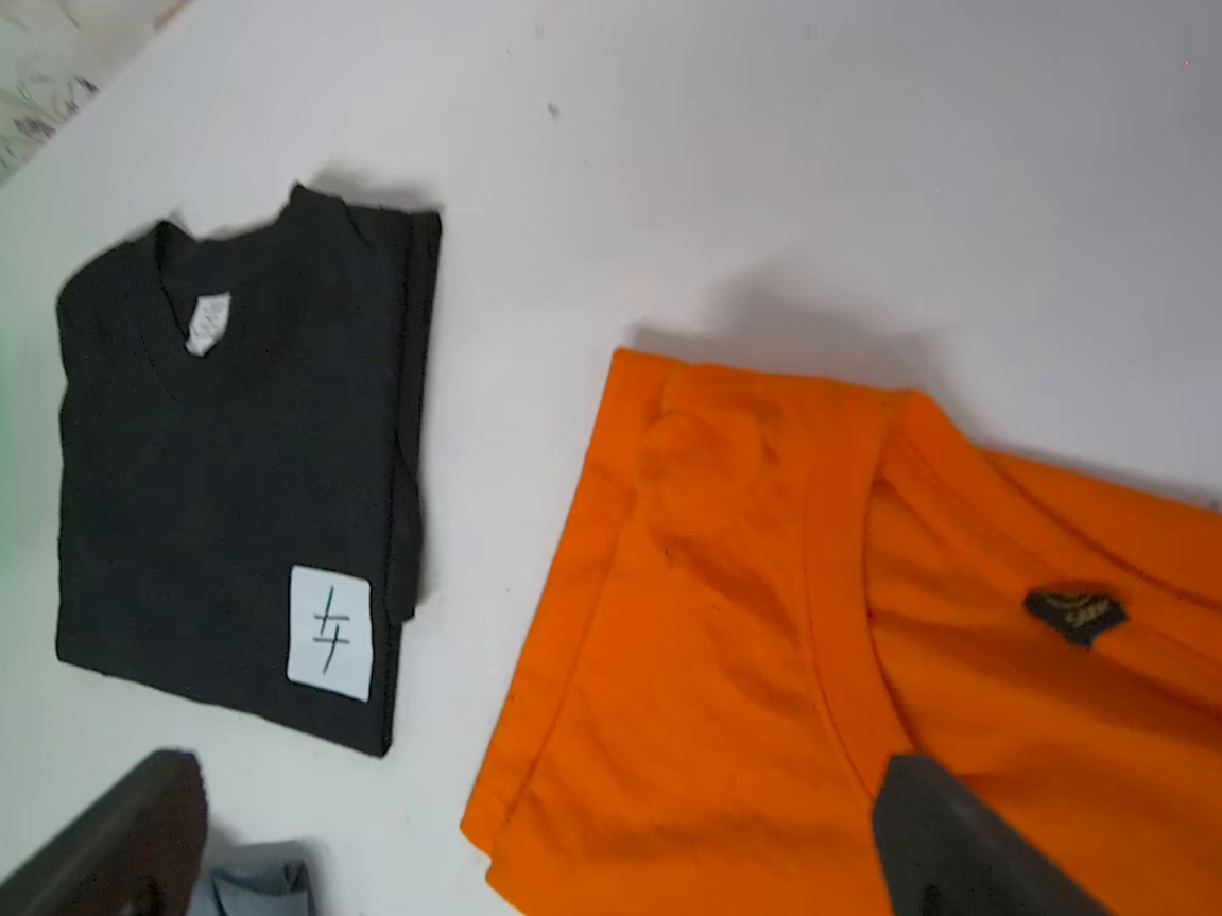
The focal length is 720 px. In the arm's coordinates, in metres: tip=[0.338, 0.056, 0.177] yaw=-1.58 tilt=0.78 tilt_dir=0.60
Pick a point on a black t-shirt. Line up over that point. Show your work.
Black t-shirt: pixel (243, 350)
Where the gripper would land: (763, 630)
Error right in the image ≈ -0.258 m
Error up in the image ≈ 0.109 m
Image right, in the arm's axes = (cos(yaw), sin(yaw)) = (cos(-1.58), sin(-1.58)) = (-0.009, -1.000)
Image up, in the arm's axes = (-sin(yaw), cos(yaw)) = (1.000, -0.009)
Move = error right * image right + error up * image up = -0.258 * (-0.009, -1.000) + 0.109 * (1.000, -0.009) = (0.111, 0.257) m
Goal = tip + move = (0.338, 0.056) + (0.111, 0.257) = (0.449, 0.313) m
Distance to move = sqrt(0.111^2 + 0.257^2) = 0.280 m
Lined up to begin with (within 0.02 m)? 0.280 >= 0.02, so no
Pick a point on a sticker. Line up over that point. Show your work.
Sticker: pixel (328, 598)
Where the gripper would land: (763, 630)
Error right in the image ≈ -0.197 m
Error up in the image ≈ -0.005 m, ignoring height (the point only appears above the landing spot because of the viewpoint)
Image right, in the arm's axes = (cos(yaw), sin(yaw)) = (cos(-1.58), sin(-1.58)) = (-0.009, -1.000)
Image up, in the arm's axes = (-sin(yaw), cos(yaw)) = (1.000, -0.009)
Move = error right * image right + error up * image up = -0.197 * (-0.009, -1.000) + (-0.005) * (1.000, -0.009) = (-0.003, 0.197) m
Goal = tip + move = (0.338, 0.056) + (-0.003, 0.197) = (0.335, 0.253) m
Distance to move = sqrt((-0.003)^2 + 0.197^2) = 0.197 m
Lined up to begin with (within 0.02 m)? 0.197 >= 0.02, so no
